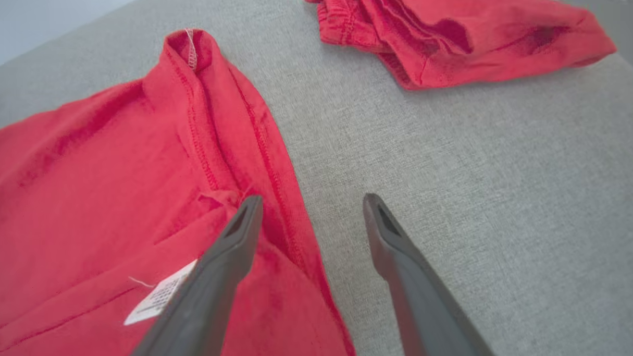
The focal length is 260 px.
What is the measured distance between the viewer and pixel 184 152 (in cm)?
18.5

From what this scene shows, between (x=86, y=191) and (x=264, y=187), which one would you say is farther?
(x=86, y=191)

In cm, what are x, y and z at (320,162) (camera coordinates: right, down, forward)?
(0.2, -1.0, 16.5)

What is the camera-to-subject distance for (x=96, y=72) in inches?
9.37

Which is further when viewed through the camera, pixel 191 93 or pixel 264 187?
pixel 191 93

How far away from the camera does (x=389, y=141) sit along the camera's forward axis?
16.5 cm

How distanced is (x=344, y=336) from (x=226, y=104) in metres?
0.166

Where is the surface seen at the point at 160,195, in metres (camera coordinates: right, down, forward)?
(-0.108, 0.012, 0.175)

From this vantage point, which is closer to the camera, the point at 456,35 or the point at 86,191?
the point at 456,35

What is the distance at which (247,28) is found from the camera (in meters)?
0.228

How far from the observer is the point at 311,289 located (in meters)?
0.133

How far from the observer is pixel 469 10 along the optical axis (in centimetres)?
14.8

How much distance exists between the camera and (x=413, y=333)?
0.198 ft

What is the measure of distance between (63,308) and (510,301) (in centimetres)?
25.9

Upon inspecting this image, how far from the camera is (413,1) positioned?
0.150m

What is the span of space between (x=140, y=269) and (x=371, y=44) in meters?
0.204

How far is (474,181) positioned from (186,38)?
0.742ft

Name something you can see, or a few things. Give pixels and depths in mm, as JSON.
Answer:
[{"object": "garment", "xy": [91, 159], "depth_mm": 194}]
